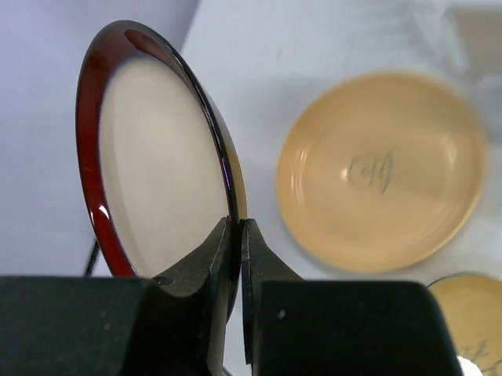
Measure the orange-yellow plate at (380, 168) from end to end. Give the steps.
True size ≈ 19.7 cm
Edges: (277, 172), (483, 172)
Size in the image = 483 − 277 = 206 px
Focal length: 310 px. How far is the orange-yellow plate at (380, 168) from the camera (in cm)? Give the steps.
Depth = focal length × true size / size in the image = 310 × 19.7 / 206 = 29.6 cm
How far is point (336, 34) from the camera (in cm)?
38.6
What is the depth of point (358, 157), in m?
0.329
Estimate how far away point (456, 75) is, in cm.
28.4
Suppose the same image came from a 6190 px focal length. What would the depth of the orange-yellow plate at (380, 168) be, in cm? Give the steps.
Depth = focal length × true size / size in the image = 6190 × 19.7 / 206 = 592.0 cm
